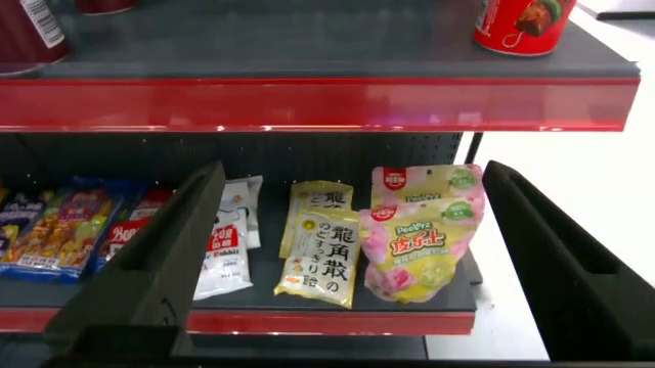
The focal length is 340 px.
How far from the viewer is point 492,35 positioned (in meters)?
0.271

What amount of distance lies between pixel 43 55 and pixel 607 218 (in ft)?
5.542

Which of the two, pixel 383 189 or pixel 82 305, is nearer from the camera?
pixel 82 305

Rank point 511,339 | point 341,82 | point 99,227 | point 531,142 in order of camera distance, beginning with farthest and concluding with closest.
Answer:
point 531,142 > point 511,339 > point 99,227 > point 341,82

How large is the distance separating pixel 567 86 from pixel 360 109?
154mm

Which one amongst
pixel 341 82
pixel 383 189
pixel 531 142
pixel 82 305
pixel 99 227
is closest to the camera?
pixel 82 305

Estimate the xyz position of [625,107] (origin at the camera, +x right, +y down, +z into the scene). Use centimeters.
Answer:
(22.9, -5.8, 25.6)

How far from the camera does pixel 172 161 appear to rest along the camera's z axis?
2.419 ft

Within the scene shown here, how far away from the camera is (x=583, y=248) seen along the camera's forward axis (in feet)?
0.291

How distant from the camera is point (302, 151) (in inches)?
28.23

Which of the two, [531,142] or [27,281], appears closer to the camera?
[27,281]

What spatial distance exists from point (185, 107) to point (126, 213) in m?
0.536

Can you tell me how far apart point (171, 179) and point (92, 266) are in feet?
0.756

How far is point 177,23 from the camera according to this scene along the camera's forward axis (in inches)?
13.51

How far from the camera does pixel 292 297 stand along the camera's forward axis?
57.1 cm

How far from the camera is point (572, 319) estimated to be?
3.12 inches

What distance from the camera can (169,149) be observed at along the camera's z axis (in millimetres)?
721

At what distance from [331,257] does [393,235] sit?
0.529 ft

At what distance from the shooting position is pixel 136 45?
0.299 m

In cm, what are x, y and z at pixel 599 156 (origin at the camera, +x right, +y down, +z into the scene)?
(123.8, -12.0, 152.0)

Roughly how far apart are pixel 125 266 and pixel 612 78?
0.325 meters

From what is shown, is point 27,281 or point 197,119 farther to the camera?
point 27,281

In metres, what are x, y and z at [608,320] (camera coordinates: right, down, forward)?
(0.058, 0.028, 0.069)
